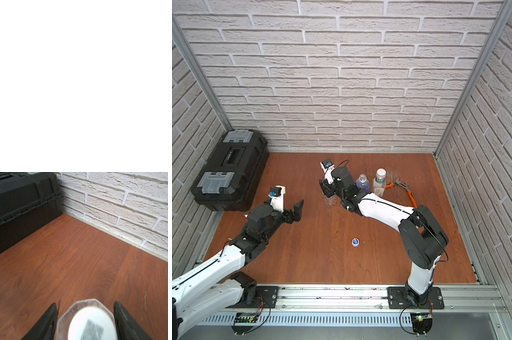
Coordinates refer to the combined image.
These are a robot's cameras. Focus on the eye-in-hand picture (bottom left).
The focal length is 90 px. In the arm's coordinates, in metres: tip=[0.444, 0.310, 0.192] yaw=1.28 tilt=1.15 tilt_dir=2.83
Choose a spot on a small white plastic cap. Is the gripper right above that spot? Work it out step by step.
Small white plastic cap: pixel (92, 323)
Where the gripper would land: (87, 308)
Gap right in the picture ≈ 0.003 m
Gap up in the picture ≈ -0.014 m
Picture right, in the arm's axes = (cos(yaw), sin(yaw)) = (cos(1.28), sin(1.28)) = (0.287, 0.958)
Picture up, in the arm's axes = (-sin(yaw), cos(yaw)) = (-0.958, 0.287)
Move = gap right × picture right + gap up × picture up = 0.003 × (0.287, 0.958) + (-0.014) × (-0.958, 0.287) = (0.014, -0.001) m
New position = tip + move = (0.444, 0.310) + (0.014, -0.001) = (0.458, 0.309) m
Distance to move = √(0.014² + (-0.001)²) = 0.014 m
Lined up (within 0.02 m)? 0.014 < 0.02, so yes
